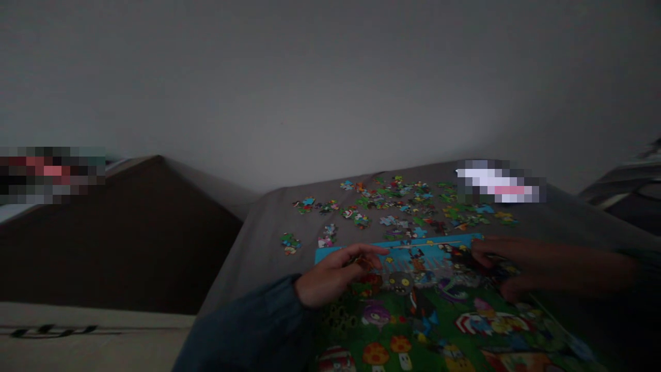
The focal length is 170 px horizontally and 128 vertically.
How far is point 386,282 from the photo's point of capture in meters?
0.253

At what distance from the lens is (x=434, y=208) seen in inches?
14.06

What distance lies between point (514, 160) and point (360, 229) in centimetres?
50.7

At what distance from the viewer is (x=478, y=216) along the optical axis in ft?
1.055

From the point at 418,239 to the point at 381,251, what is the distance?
110mm

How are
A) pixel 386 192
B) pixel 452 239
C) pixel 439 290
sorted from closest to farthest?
pixel 439 290
pixel 452 239
pixel 386 192

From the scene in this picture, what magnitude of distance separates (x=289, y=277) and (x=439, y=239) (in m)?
0.261

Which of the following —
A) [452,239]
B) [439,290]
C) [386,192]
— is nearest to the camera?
[439,290]

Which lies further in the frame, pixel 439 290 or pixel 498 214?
pixel 498 214

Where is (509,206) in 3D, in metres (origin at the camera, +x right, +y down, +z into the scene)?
(0.349, 0.052, 0.332)

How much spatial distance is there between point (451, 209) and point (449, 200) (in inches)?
1.32

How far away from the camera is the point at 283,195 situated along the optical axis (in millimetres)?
495

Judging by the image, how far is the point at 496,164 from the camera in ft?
1.605

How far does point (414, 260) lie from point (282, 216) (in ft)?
1.013

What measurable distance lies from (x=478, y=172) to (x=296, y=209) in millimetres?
469

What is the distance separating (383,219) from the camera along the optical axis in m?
0.354

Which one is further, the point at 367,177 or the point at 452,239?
the point at 367,177

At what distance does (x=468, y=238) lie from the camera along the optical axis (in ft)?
0.949

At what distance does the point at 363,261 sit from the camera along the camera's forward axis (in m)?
0.256

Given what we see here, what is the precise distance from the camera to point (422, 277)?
0.250 meters

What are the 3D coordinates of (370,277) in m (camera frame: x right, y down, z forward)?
(0.055, 0.191, 0.263)

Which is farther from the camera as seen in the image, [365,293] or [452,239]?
[452,239]

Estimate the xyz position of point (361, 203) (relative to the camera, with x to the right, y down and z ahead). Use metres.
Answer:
(0.065, 0.054, 0.410)
